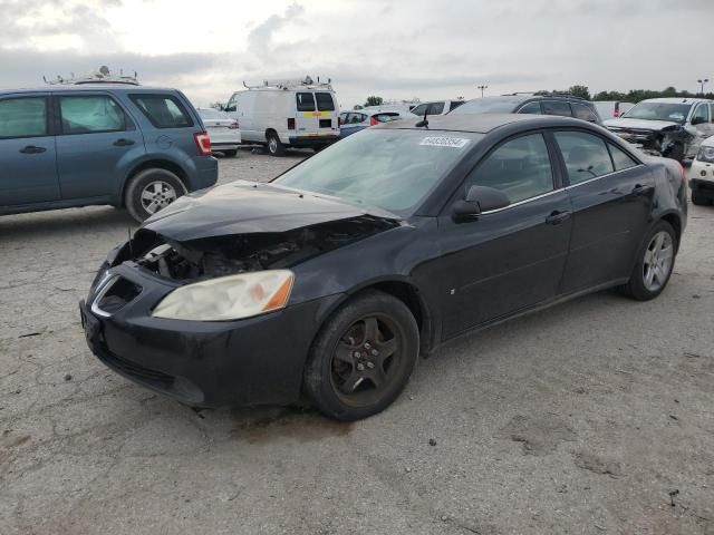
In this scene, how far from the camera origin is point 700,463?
9.55ft

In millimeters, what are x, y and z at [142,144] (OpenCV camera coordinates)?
(-2666, -1530, 7730)

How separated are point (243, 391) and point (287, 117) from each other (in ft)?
55.4

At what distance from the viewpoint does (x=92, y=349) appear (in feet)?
10.5

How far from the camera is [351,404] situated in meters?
3.20

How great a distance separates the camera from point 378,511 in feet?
8.44

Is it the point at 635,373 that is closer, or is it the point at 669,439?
the point at 669,439

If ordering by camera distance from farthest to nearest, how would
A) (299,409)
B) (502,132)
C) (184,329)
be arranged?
(502,132)
(299,409)
(184,329)

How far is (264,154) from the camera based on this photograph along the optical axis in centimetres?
2016

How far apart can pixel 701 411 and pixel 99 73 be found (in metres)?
16.4

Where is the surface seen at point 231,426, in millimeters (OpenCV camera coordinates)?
(-646, 818, 3203)

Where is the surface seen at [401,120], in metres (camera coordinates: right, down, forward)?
(0.33, -1.09, 4.64)

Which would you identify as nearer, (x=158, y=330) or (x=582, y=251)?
(x=158, y=330)

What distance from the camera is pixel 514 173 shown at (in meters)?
4.00

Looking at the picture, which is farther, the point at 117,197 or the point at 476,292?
the point at 117,197

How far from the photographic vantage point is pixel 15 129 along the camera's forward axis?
7.05m

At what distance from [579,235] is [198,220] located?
2.56 meters

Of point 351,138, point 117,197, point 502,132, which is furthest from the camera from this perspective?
point 117,197

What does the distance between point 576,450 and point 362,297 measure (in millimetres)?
1272

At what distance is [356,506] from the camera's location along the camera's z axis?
102 inches

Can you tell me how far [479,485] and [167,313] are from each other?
1.60m

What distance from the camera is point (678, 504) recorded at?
2.62m

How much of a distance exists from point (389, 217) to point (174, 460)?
1647 millimetres
